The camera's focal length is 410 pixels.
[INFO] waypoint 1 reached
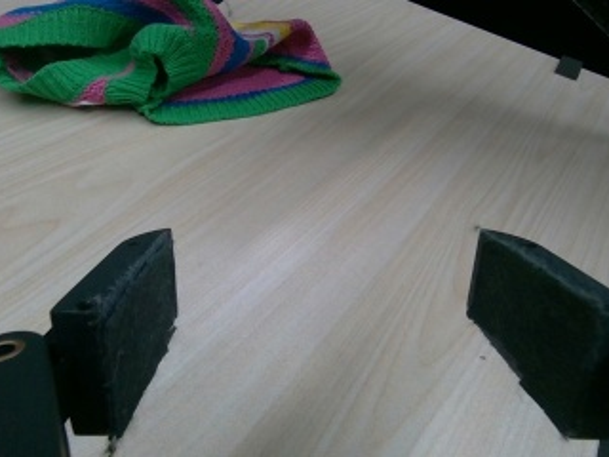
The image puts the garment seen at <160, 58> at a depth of 23.8 centimeters.
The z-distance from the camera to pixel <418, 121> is 30.1 centimeters.
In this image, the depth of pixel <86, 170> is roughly 21.5 centimeters.
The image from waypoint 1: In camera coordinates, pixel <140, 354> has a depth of 7.4 centimeters.
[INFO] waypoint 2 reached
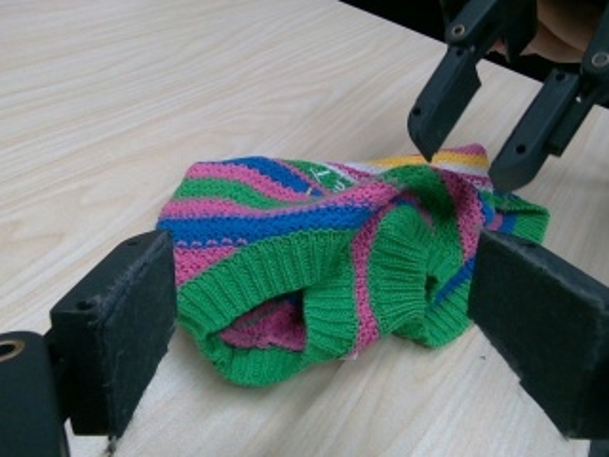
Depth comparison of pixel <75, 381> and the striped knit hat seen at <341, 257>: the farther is the striped knit hat seen at <341, 257>.
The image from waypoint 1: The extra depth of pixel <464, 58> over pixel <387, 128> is 10.0 centimeters.
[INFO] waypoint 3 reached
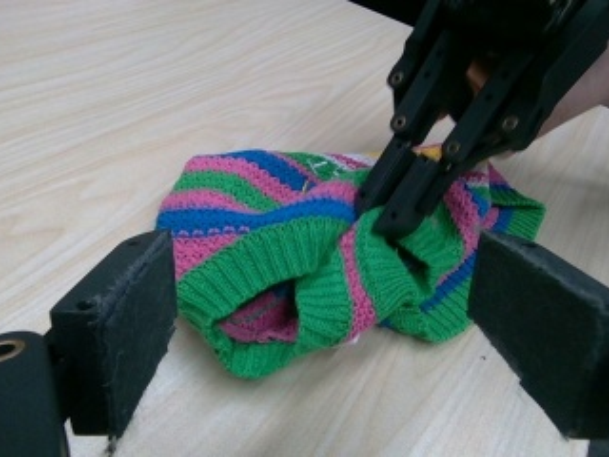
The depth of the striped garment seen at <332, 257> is 17.3 centimeters.
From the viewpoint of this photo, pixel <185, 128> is 26.9 centimeters away.
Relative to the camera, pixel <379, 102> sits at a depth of 34.3 centimeters.
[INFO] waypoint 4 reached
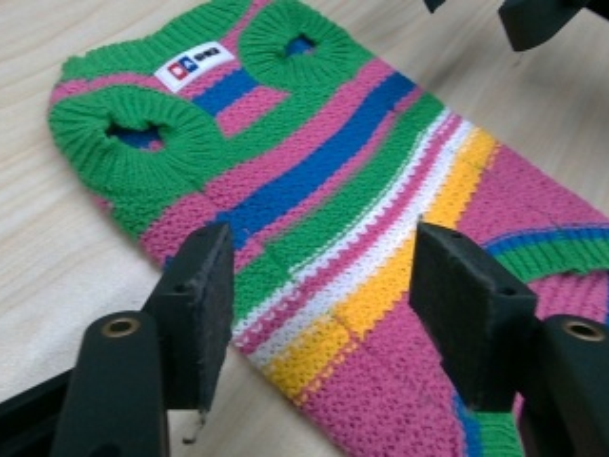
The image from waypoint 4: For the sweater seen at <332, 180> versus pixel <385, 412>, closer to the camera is pixel <385, 412>.
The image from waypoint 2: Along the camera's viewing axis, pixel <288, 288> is 16.4 centimeters out.
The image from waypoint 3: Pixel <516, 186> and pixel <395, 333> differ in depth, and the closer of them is pixel <395, 333>.
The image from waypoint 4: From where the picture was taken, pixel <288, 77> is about 20.3 centimeters away.
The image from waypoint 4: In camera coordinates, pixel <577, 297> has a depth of 18.1 centimeters.
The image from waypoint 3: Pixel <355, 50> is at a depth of 40.7 centimeters.
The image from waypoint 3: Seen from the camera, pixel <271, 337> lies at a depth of 16.4 centimeters.
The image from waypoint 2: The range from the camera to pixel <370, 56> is 41.0 centimeters.
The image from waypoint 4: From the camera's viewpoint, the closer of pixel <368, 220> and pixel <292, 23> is pixel <368, 220>.
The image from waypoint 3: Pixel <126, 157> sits 23.9 centimeters from the camera.
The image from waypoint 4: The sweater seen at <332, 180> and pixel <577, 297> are 11.7 centimeters apart.
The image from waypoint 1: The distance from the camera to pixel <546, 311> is 7.8 centimeters.
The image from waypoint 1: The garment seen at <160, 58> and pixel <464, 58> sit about 28.4 centimeters from each other.
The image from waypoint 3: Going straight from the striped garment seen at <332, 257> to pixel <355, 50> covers 30.2 centimeters.
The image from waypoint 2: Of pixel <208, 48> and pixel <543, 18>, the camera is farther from pixel <208, 48>.
